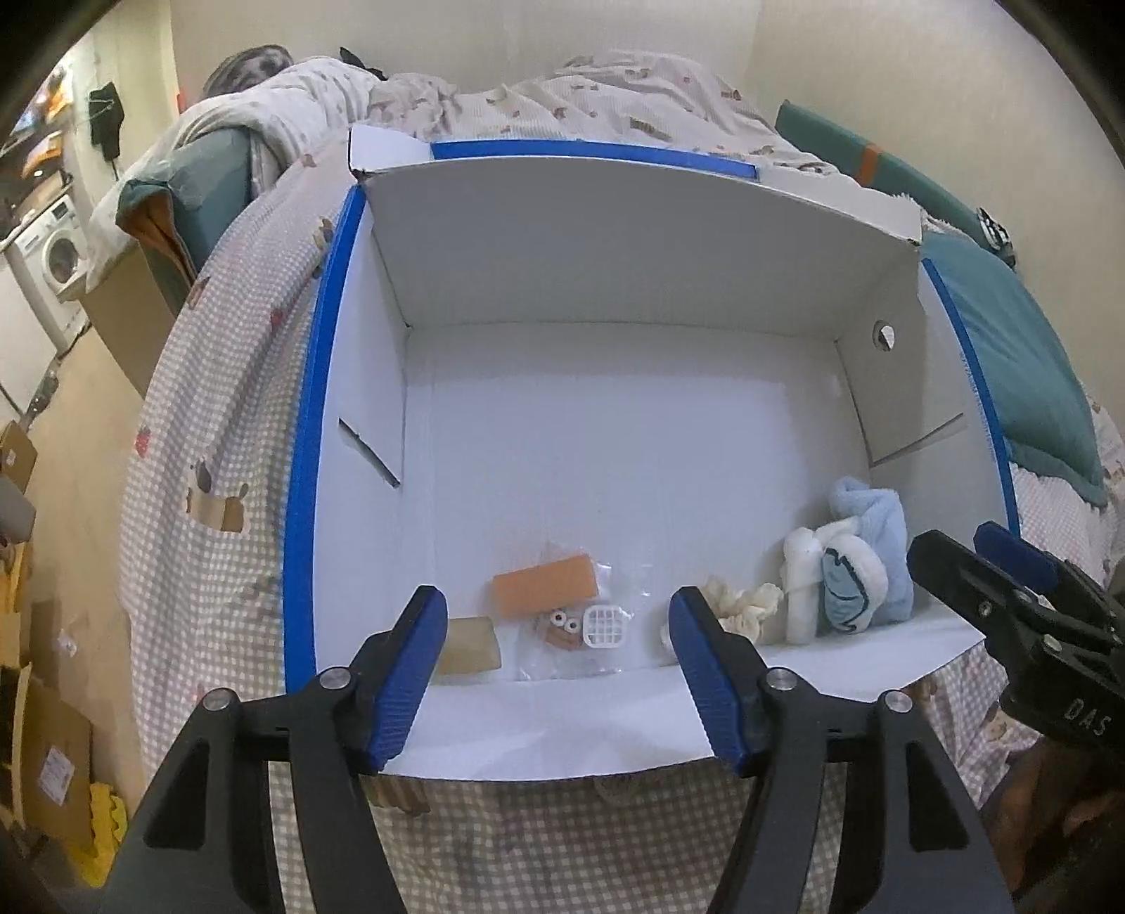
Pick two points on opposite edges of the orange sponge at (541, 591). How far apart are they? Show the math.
True size ≈ 2.4 cm
Endpoints: (535, 565), (547, 613)
Size in pixels = sqrt((547 - 535)^2 + (613 - 565)^2) = 49 px
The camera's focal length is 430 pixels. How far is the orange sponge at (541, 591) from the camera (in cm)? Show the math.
Distance from the camera = focal length * true size / size in pixels = 430 * 2.4 / 49 = 21.1 cm
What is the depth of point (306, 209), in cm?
34.5
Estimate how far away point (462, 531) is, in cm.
23.0
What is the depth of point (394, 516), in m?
0.220
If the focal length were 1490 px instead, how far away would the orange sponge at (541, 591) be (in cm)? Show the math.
Distance from the camera = focal length * true size / size in pixels = 1490 * 2.4 / 49 = 73.0 cm
